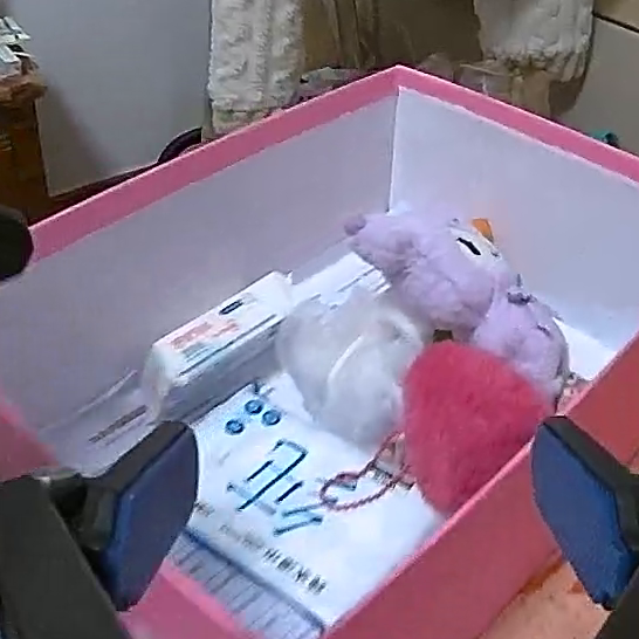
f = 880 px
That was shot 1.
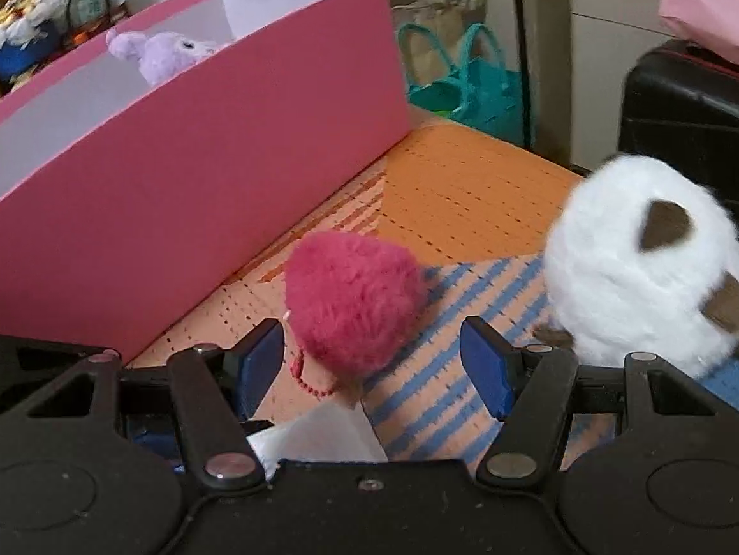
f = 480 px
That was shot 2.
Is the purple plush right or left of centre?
Left.
